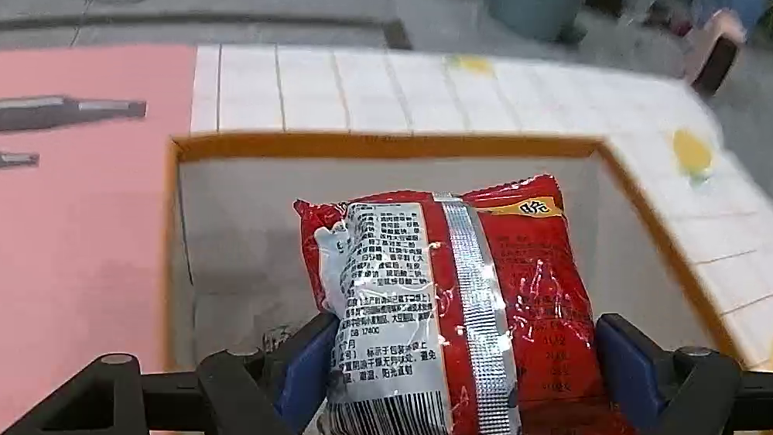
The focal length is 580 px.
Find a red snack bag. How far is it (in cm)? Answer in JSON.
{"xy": [465, 371], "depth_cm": 12.0}
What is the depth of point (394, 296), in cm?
12.7
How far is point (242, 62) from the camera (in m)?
0.43
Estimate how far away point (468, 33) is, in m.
1.42
